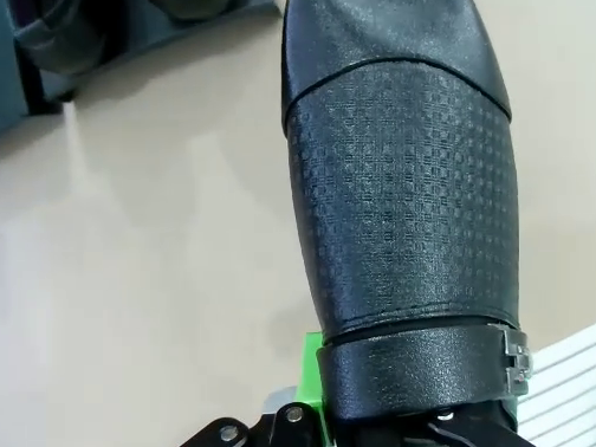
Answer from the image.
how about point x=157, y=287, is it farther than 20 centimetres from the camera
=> Yes
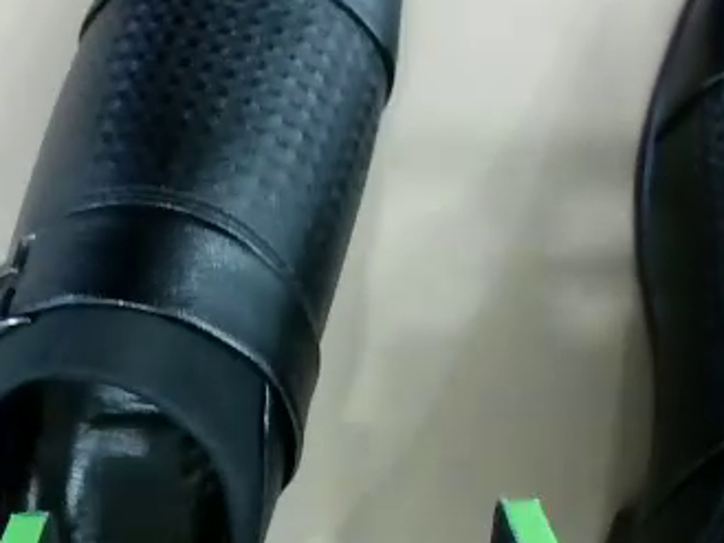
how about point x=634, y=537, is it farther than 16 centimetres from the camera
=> Yes
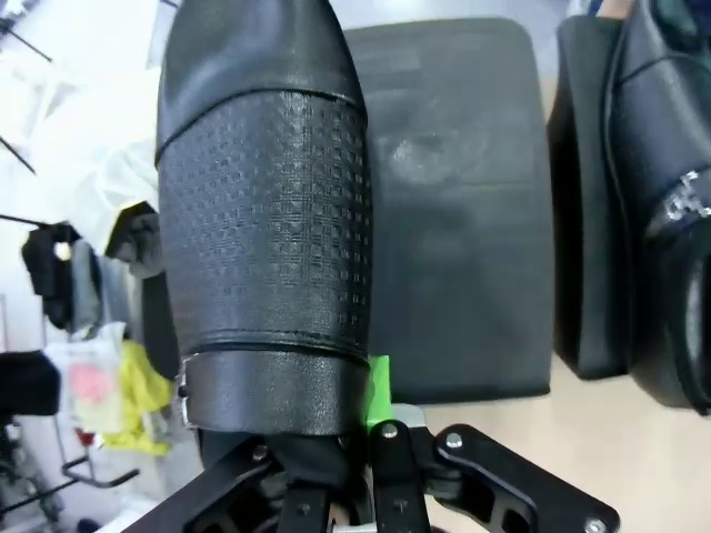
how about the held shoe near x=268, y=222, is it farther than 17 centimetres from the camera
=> No
